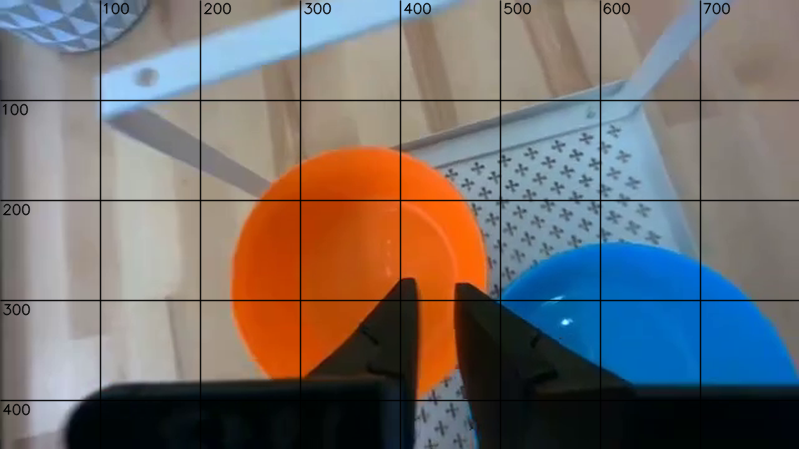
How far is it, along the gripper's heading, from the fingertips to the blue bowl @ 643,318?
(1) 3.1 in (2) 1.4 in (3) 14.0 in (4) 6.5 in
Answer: 1
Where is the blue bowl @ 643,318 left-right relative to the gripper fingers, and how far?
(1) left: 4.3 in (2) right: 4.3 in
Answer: 2
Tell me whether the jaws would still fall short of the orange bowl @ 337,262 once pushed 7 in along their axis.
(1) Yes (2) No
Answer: 2
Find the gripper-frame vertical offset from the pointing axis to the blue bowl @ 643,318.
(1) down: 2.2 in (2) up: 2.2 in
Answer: 1
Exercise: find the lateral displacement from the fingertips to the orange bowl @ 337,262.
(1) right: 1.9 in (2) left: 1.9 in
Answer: 2
